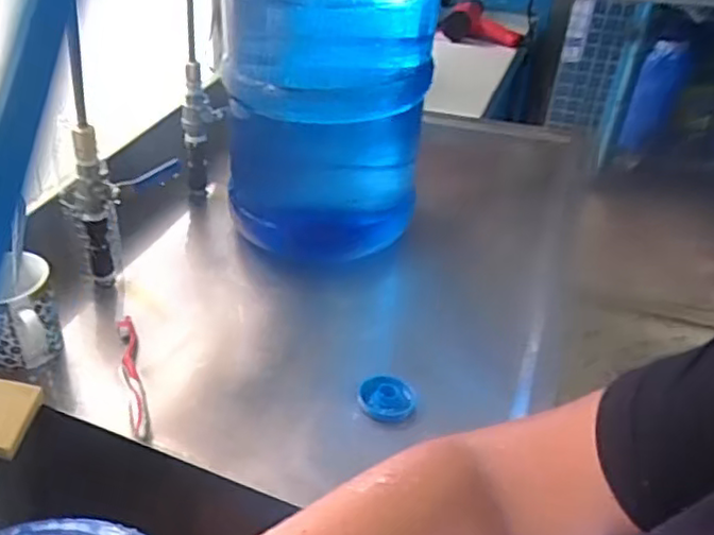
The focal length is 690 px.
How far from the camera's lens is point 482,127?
1239 millimetres

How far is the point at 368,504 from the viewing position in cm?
32.8

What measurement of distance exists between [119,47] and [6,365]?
35.17 inches

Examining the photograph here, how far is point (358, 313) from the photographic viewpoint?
0.872 meters

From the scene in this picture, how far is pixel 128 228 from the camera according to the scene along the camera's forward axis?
99.6 centimetres

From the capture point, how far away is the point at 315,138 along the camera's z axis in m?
0.966

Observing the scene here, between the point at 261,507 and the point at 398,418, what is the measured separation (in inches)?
6.64

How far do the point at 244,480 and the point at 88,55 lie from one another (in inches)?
43.92

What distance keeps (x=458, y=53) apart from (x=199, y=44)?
2.207ft

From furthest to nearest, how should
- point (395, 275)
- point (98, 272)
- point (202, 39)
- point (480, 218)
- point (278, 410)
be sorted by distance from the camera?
1. point (202, 39)
2. point (480, 218)
3. point (395, 275)
4. point (98, 272)
5. point (278, 410)

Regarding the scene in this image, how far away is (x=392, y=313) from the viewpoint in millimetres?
892

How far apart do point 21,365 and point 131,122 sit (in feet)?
3.250

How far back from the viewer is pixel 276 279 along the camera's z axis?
0.862 m

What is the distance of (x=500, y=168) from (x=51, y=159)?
0.668m

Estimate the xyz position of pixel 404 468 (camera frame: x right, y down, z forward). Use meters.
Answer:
(0.023, 0.101, 0.348)

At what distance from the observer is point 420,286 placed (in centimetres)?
93.1

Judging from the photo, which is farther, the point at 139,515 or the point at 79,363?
the point at 79,363

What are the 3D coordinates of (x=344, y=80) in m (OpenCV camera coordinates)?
(-0.018, -0.234, 0.876)

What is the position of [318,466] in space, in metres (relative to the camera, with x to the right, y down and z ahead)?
(-0.036, 0.183, 0.629)

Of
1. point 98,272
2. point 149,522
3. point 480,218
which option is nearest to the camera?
point 149,522

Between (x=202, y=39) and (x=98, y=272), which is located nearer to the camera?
(x=98, y=272)

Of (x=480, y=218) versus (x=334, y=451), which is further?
(x=480, y=218)

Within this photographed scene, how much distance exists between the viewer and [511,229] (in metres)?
1.034
